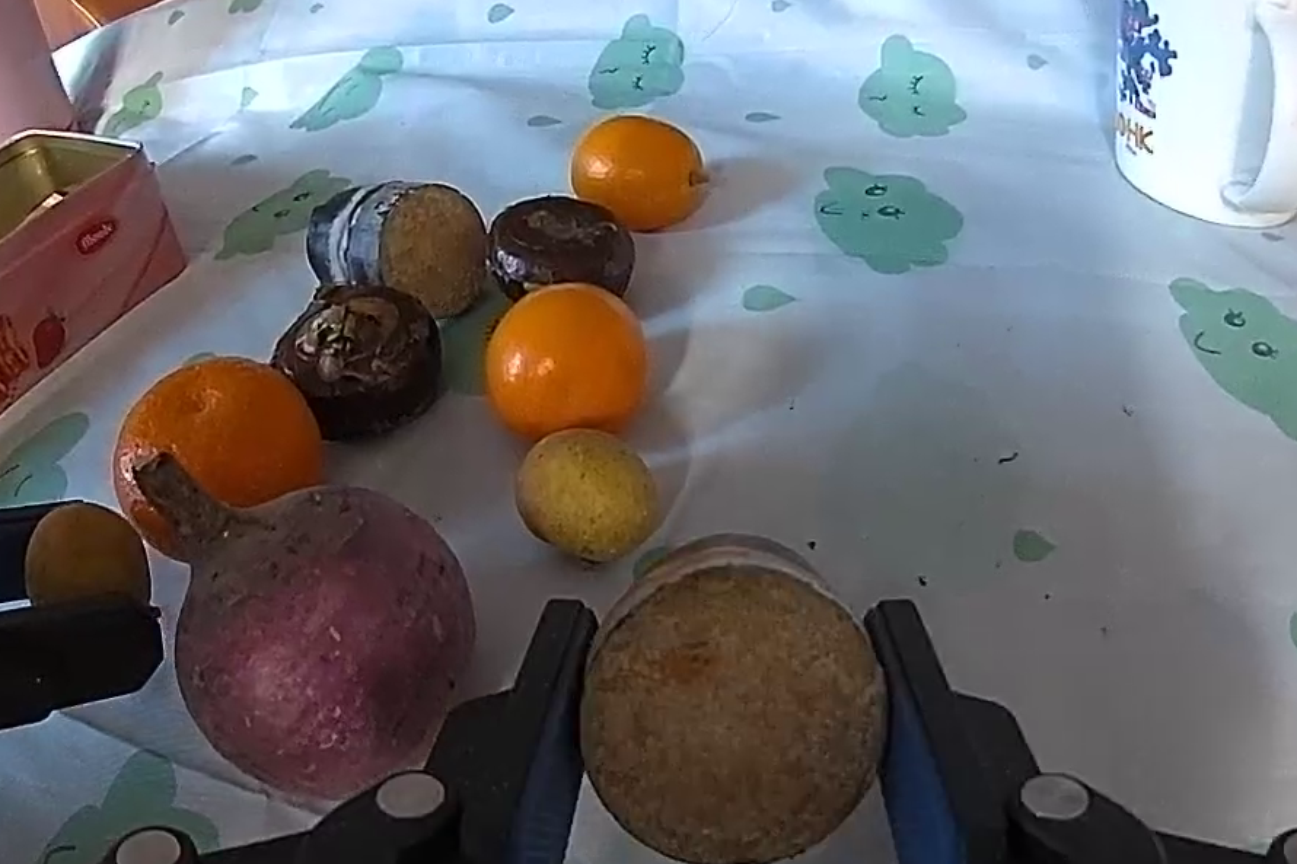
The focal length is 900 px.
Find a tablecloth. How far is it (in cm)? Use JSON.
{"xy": [1221, 497], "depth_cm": 17.1}
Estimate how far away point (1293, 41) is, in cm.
20.1
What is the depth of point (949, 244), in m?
0.253
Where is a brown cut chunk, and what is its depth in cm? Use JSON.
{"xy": [732, 703], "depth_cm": 9.6}
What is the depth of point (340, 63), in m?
0.407
